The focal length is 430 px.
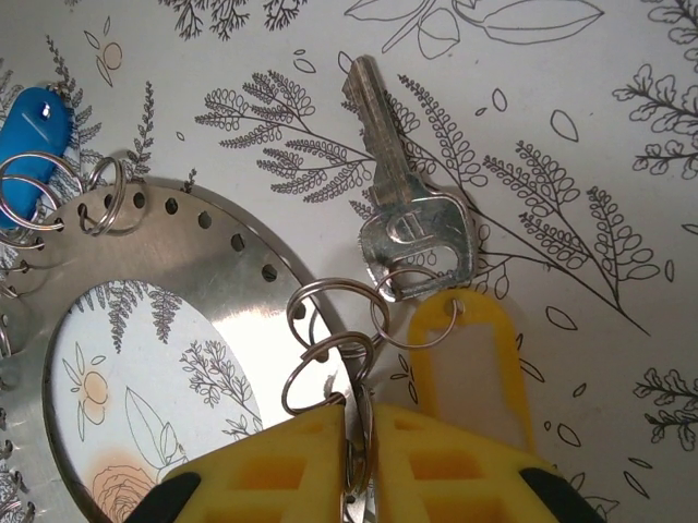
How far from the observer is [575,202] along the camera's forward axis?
80mm

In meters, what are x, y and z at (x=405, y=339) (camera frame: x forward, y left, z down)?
(0.094, -0.012, 0.017)

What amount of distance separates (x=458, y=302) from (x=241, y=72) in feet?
0.248

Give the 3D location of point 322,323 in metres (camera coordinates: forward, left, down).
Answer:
(0.100, 0.007, 0.015)

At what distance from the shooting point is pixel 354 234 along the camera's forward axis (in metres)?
0.097

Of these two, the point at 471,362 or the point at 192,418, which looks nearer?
the point at 471,362

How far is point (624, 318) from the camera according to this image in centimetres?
7.9

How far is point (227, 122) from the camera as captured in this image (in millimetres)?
107

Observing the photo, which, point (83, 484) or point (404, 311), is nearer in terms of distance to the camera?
point (404, 311)

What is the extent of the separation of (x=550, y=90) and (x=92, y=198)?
0.124m

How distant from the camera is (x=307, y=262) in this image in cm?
10.2

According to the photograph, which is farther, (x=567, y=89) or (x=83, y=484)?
(x=83, y=484)

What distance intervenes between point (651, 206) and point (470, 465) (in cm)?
5.6

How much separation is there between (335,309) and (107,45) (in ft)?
0.328

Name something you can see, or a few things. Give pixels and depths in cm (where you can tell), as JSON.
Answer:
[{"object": "orange-yellow tag", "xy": [469, 360], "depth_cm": 8.8}, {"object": "disc", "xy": [219, 294], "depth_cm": 11.2}, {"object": "split ring", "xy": [327, 360]}, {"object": "blue tag", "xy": [33, 125], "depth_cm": 12.7}, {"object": "silver key", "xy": [409, 207], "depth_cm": 9.0}]

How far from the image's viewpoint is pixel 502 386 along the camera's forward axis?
86 mm

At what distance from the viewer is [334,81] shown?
0.314 feet

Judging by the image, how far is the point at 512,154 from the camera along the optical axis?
0.274 feet
